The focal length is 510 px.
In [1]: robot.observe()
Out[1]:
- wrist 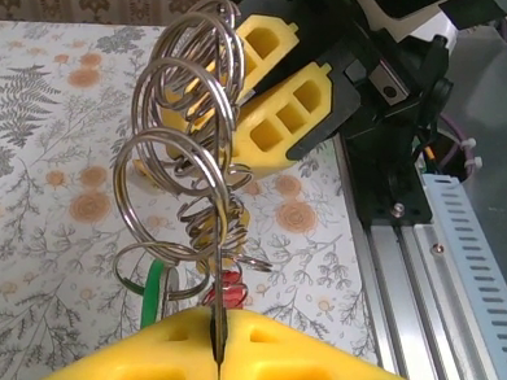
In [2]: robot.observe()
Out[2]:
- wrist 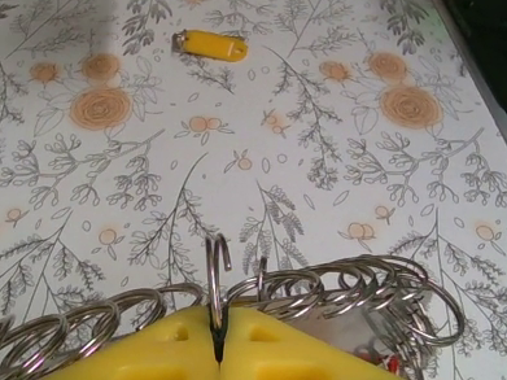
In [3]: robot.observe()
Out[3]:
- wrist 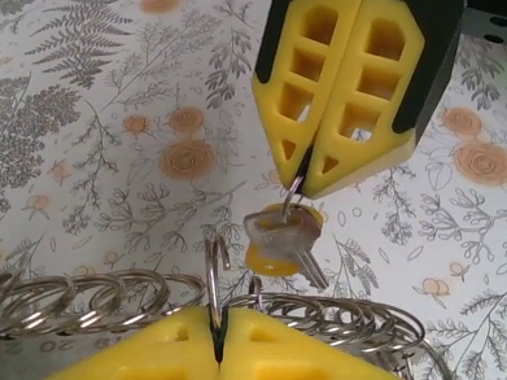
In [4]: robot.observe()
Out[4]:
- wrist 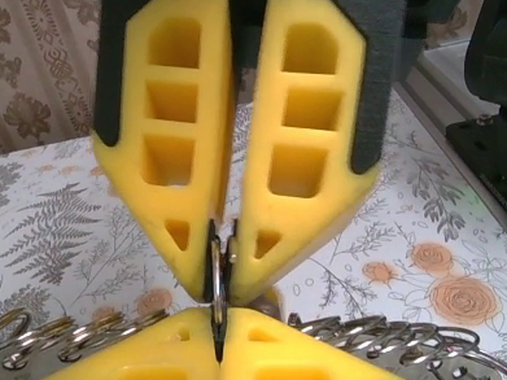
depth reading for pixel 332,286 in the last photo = 14.4 in
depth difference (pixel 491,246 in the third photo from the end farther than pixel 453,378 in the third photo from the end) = 1.7 in
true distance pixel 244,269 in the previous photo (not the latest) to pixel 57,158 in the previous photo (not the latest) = 6.5 in
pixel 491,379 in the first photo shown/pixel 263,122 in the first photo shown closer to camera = pixel 263,122 in the first photo shown
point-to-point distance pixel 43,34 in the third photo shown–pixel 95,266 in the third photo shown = 10.7 in
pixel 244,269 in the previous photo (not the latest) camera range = 11.9 in
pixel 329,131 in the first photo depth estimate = 7.7 in
